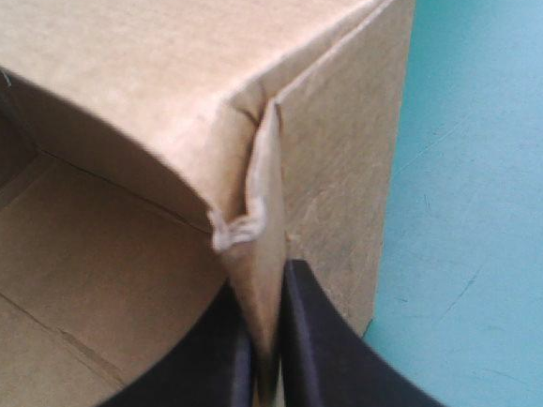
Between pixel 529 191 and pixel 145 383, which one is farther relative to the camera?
pixel 529 191

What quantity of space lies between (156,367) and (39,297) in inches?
8.02

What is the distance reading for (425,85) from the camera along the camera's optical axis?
12.41 inches

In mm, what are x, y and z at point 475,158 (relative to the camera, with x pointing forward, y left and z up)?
(278, -121, 27)

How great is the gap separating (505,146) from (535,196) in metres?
0.036

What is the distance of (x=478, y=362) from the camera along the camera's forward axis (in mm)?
221

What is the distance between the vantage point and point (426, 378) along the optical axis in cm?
22.1

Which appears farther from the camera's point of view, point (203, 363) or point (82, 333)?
point (82, 333)

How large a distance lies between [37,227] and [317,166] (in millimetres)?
207

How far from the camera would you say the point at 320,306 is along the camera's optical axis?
0.307 feet

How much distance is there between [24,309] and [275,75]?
0.219 meters

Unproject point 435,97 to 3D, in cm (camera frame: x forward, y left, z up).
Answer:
(30.8, -10.9, 7.1)

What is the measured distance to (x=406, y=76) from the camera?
32.4 centimetres

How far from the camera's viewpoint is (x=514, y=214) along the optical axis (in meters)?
0.255

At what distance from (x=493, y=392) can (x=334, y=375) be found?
0.576 feet

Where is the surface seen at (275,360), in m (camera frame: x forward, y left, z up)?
(0.098, -0.001, -0.032)

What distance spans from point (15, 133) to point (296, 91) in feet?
0.761

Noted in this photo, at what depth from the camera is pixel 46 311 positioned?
24.5 centimetres

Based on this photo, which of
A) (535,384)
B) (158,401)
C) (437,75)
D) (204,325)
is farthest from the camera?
(437,75)

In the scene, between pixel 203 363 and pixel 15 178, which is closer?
pixel 203 363

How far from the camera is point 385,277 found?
9.83 inches

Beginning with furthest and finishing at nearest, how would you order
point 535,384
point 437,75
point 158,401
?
point 437,75
point 535,384
point 158,401

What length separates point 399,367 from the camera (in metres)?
0.227
